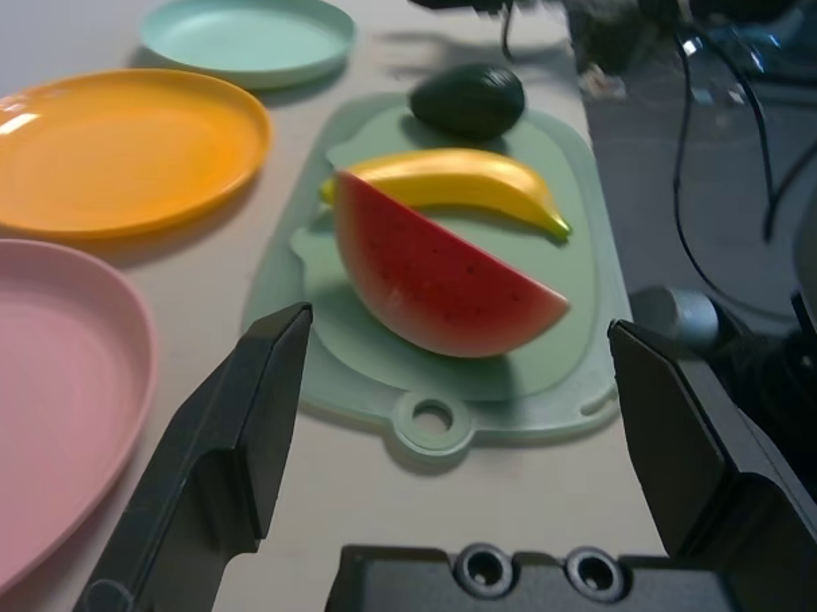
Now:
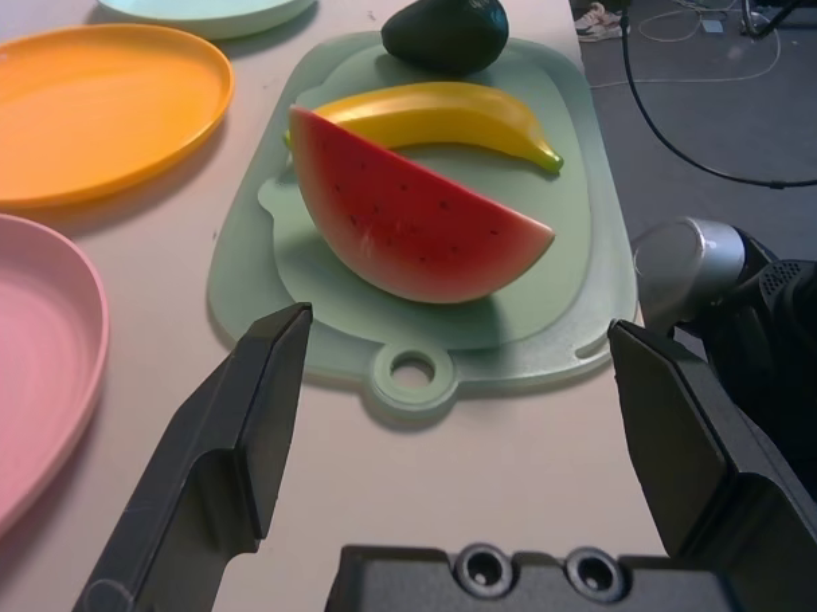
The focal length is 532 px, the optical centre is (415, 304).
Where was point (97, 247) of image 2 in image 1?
[138, 281]
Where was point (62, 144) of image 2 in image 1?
[107, 179]
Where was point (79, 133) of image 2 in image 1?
[124, 170]
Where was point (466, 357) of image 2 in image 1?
[481, 408]
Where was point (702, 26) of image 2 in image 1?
[692, 94]
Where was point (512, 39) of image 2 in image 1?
[527, 111]
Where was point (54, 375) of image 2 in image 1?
[98, 401]
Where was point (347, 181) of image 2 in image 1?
[383, 241]
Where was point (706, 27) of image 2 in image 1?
[695, 95]
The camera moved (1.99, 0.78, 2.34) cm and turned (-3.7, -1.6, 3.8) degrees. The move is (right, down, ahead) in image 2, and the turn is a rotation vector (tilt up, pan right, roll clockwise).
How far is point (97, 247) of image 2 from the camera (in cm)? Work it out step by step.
Same point in image 1: (138, 281)
Lens distortion: small
Without the rotation = (138, 281) rotated by (3.7, 1.6, -3.8) degrees = (154, 265)
Shift in x = 154 − 97 = 57 px
Pixels from centre = 154 − 415 = -261 px
Depth = (focal length × move right − pixels from centre × move ahead) / shift = (532 × 1.99 − (-261) × 2.34) / 57 = (1058.68 − (-610.74)) / 57 = 1669.42 / 57 = 29.3 cm
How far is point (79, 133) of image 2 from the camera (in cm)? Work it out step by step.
Same point in image 1: (124, 170)
Lens distortion: small
Without the rotation = (124, 170) rotated by (3.7, 1.6, -3.8) degrees = (129, 154)
Shift in x = 129 − 79 = 50 px
Pixels from centre = 129 − 415 = -286 px
Depth = (focal length × move right − pixels from centre × move ahead) / shift = (532 × 1.99 − (-286) × 2.34) / 50 = (1058.68 − (-669.24)) / 50 = 1727.92 / 50 = 34.6 cm
